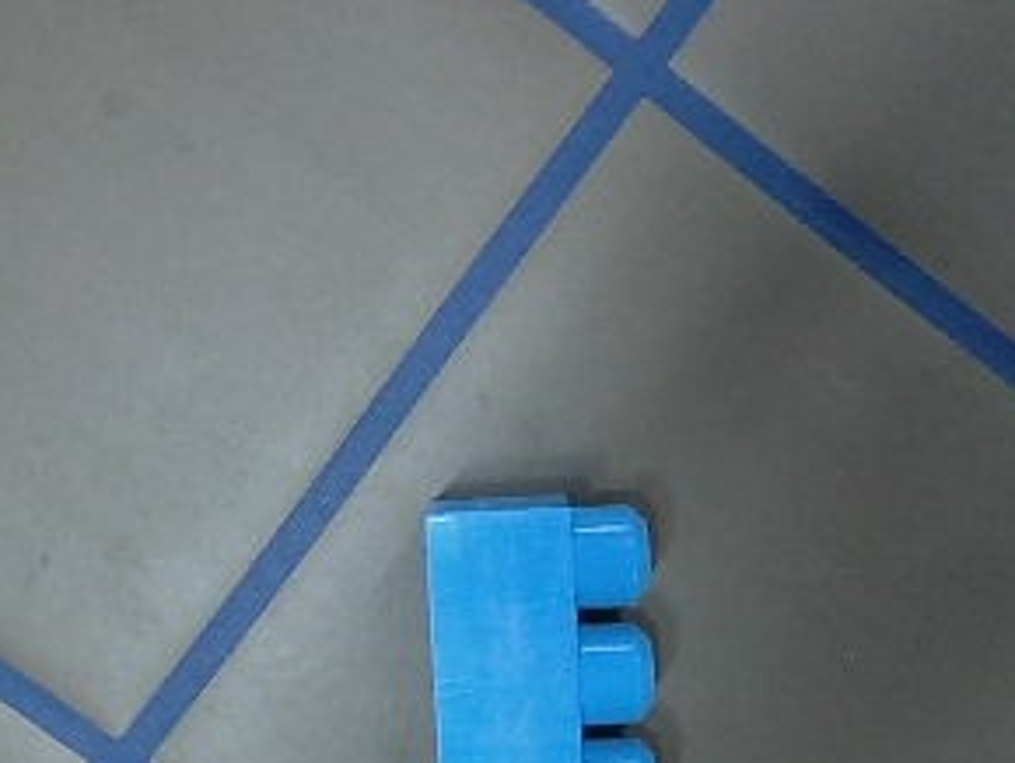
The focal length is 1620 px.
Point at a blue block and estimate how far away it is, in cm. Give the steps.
Position in the image: (530, 673)
Edge pixels: (435, 684), (652, 678)
Apparent span = sqrt((652 - 435)**2 + (684 - 678)**2) = 217 px
Real span ~ 5.7 cm
Depth = focal length * real span / apparent span = 1620 * 5.7 / 217 = 42.6 cm
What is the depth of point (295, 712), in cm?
45.1
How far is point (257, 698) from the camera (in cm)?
45.1
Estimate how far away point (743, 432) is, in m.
0.443
